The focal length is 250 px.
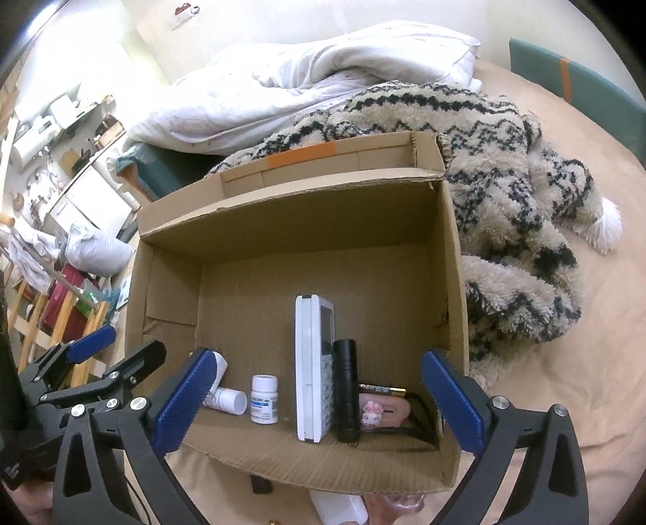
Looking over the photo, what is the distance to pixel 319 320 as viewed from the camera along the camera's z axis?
19.2 centimetres

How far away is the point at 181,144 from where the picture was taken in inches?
16.45

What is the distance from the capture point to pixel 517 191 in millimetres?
187

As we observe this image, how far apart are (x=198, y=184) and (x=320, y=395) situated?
311 mm

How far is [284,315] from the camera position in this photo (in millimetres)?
250

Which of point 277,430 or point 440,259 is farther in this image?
point 277,430

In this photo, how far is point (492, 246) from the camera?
18.8 centimetres

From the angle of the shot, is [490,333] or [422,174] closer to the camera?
[422,174]

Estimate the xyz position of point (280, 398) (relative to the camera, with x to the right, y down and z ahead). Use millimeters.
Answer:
(-41, 117, 226)

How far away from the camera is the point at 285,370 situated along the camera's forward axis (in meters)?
0.234

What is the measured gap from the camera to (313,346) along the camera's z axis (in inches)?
7.39

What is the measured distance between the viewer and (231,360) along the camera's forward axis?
0.256 m

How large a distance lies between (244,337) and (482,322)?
0.782 feet

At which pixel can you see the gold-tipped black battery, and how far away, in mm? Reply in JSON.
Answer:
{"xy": [382, 389], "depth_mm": 195}

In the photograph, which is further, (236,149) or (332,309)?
(236,149)

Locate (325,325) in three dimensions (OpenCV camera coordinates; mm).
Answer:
(3, 37, 203)

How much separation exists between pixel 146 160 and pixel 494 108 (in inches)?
26.88

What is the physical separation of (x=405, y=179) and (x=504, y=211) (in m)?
0.122
